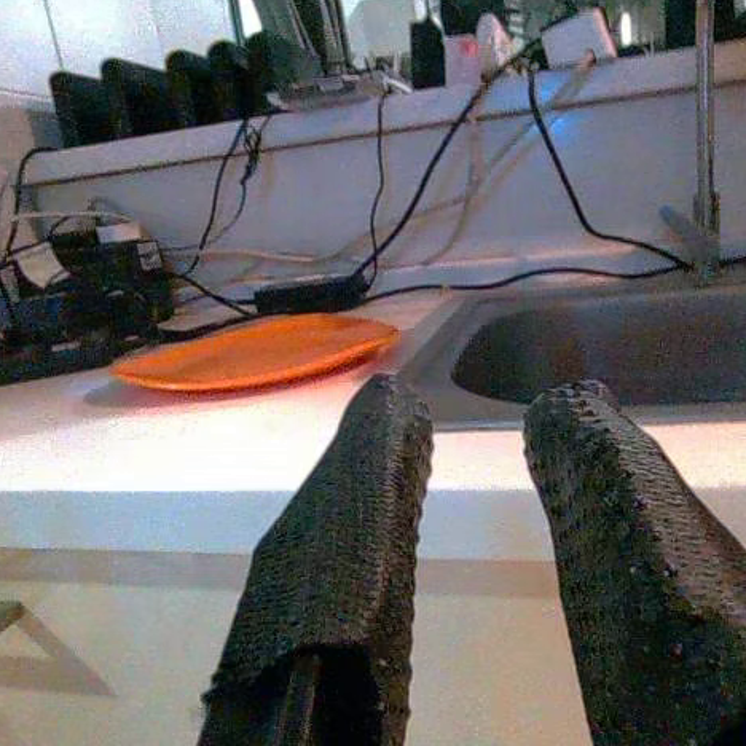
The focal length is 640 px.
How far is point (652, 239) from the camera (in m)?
0.735
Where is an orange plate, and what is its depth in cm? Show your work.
Location: (169, 367)
Edge pixels: (127, 380), (392, 327)
Size in pixels = √((392 − 127)² + (380 − 327)²) = 270 px
True size ≈ 21.7 cm
Distance = focal length × true size ÷ size in pixels = 640 × 21.7 ÷ 270 = 51.4 cm
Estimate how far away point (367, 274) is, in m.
0.807
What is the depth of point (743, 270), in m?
0.689
